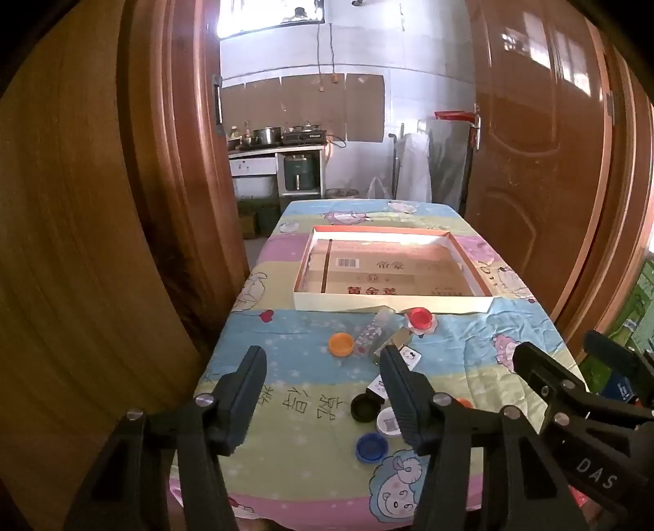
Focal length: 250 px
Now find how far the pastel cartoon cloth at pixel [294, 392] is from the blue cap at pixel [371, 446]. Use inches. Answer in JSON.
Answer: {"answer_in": 3.9}
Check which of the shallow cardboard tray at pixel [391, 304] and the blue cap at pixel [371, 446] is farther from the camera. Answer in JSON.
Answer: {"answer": "shallow cardboard tray"}
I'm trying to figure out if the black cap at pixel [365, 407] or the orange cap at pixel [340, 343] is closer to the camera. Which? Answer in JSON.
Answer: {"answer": "black cap"}
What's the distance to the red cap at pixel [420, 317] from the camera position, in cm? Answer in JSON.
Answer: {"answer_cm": 32.3}
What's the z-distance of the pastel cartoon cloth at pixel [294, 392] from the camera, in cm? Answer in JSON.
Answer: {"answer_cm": 25.0}
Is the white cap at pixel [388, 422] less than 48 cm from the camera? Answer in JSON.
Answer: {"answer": true}
